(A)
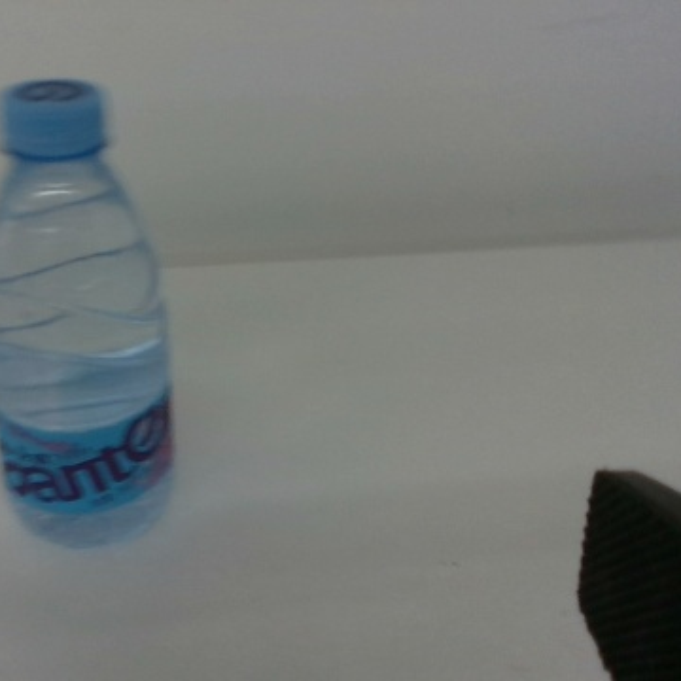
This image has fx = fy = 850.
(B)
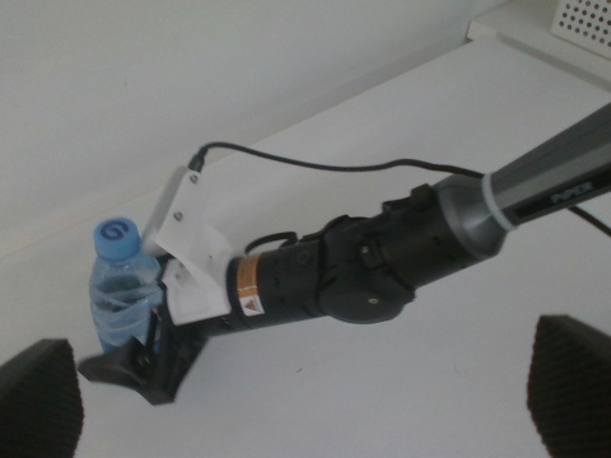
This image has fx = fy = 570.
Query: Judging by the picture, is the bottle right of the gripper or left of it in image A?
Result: Left.
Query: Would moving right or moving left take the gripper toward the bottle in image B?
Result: Left.
